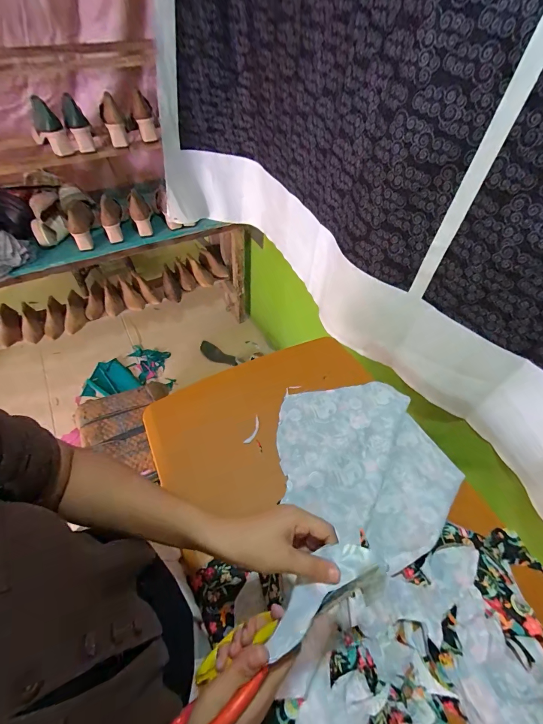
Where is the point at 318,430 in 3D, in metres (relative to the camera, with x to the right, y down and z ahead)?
(0.092, 0.134, 0.627)

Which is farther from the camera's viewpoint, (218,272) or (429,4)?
(218,272)

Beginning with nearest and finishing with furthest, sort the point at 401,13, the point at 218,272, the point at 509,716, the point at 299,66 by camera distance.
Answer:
1. the point at 509,716
2. the point at 401,13
3. the point at 299,66
4. the point at 218,272

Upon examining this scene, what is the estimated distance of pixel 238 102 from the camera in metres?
1.020

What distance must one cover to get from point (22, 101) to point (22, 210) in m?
0.346

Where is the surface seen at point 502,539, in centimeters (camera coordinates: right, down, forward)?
(37.9, 29.1, 52.8)

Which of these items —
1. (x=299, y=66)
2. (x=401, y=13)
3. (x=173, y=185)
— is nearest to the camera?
(x=401, y=13)

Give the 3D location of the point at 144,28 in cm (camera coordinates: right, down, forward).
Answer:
(-36.1, -94.5, 91.3)

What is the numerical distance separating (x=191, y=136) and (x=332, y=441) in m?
1.036

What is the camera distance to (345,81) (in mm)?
629

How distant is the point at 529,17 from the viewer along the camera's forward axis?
374mm

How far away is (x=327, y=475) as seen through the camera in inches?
22.41

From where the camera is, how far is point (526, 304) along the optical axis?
0.525m

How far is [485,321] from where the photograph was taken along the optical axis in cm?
58.4

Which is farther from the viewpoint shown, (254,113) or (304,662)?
(254,113)

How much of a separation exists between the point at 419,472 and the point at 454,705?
29.5 centimetres

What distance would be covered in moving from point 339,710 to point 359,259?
2.414 ft

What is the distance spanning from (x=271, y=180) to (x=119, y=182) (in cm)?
79.0

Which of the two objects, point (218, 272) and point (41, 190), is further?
point (218, 272)

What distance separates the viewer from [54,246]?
105.8cm

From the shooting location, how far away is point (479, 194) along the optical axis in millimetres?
501

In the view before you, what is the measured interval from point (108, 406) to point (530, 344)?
3.841ft

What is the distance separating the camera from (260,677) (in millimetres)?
249
